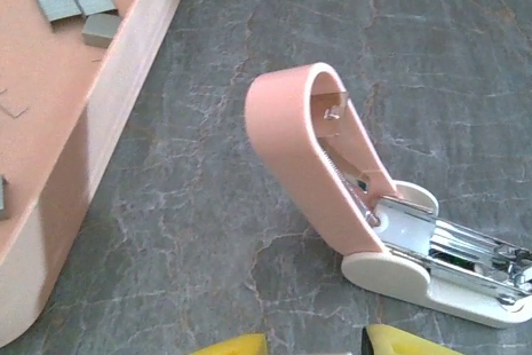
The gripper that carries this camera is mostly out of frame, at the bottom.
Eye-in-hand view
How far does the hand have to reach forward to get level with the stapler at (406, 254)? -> 3.7 centimeters
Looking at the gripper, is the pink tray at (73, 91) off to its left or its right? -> left
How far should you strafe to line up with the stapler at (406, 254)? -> 2.4 centimeters right
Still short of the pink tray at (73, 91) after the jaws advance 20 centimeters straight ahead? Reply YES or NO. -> NO
